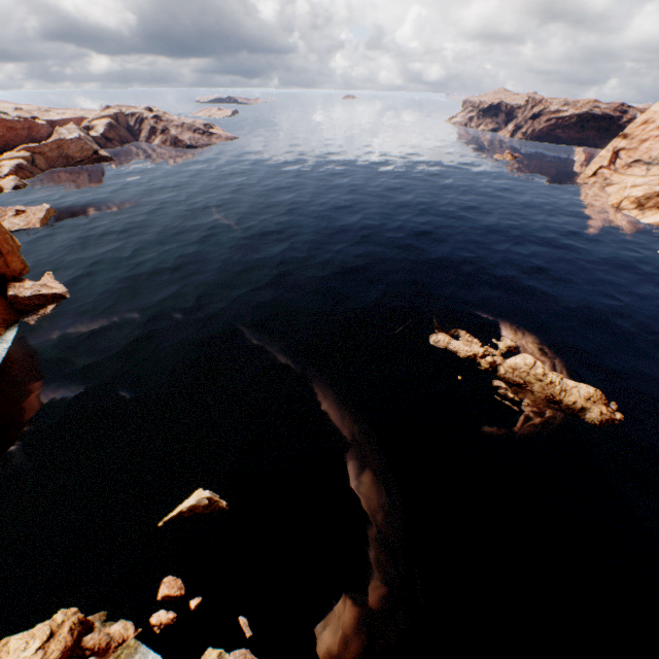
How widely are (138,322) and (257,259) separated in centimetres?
2000

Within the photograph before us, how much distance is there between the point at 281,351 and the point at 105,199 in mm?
67332

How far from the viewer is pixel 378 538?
21.6 metres

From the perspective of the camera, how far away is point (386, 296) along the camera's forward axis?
4434 cm

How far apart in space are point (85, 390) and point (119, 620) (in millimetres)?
19860

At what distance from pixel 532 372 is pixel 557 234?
44691 millimetres

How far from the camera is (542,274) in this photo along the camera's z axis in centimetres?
4962

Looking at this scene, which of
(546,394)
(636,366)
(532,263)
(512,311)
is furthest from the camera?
(532,263)

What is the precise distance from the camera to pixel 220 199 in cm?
7512

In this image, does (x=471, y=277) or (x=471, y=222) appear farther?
(x=471, y=222)

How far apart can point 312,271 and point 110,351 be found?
27.5 metres

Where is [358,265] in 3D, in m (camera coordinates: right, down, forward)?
(4.55, -9.97, 51.06)

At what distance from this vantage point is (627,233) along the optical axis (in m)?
62.7

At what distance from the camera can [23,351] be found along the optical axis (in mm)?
34938

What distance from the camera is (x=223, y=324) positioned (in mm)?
38938

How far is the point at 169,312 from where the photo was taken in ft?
133

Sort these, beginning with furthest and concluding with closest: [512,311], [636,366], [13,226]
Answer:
[13,226] → [512,311] → [636,366]

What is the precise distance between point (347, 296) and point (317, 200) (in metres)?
40.4

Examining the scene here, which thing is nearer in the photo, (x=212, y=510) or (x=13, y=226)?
(x=212, y=510)

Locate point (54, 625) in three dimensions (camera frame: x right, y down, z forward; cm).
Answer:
(-1396, 1501, 1670)

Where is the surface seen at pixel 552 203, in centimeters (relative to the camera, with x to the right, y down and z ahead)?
(5138, -2907, 7594)

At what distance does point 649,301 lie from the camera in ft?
145

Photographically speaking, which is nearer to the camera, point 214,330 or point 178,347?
point 178,347
